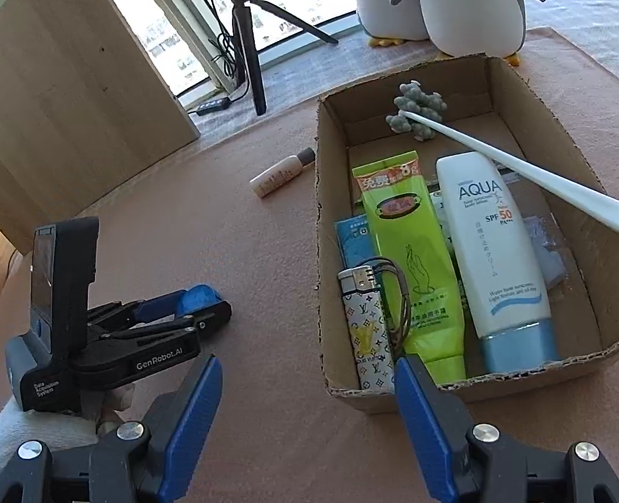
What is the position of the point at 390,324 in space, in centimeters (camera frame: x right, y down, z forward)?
(4.8, 4.3, 20.7)

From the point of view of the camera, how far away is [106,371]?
0.175 metres

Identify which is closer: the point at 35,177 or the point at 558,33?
the point at 558,33

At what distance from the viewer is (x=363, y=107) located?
0.313m

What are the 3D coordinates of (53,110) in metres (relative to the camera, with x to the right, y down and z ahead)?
(-0.420, -0.238, 0.455)

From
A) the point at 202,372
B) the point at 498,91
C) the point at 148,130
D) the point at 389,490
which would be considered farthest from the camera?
the point at 148,130

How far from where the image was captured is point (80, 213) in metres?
0.593

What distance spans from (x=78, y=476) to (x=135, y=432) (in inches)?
0.75

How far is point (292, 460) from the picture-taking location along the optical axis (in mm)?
208

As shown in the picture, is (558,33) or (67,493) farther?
(558,33)

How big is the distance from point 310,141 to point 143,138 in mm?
295

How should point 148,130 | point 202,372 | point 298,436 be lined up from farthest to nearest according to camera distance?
point 148,130
point 298,436
point 202,372

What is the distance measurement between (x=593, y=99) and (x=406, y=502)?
0.390 meters

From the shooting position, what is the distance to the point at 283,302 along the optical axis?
0.925 feet

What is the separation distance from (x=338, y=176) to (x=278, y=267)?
0.296ft

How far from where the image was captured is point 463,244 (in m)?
0.191

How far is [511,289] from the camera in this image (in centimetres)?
16.8

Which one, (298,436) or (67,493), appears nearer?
(67,493)

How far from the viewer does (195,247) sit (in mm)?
369

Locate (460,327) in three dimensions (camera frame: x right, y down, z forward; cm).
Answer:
(8.2, 4.0, 18.1)

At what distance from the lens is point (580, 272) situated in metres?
0.187

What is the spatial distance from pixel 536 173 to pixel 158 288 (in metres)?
0.353

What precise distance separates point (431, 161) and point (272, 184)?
154 millimetres
